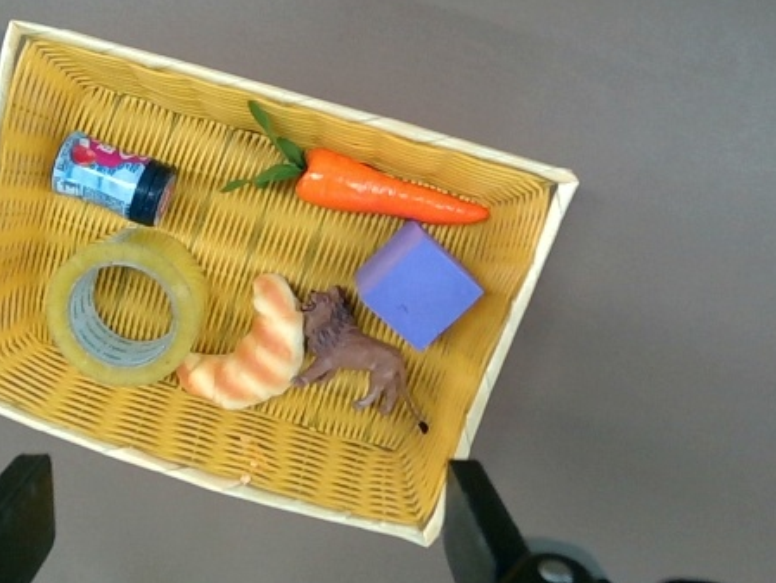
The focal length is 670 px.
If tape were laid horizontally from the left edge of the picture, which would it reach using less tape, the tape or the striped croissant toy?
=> The tape
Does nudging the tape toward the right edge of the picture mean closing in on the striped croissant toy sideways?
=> Yes
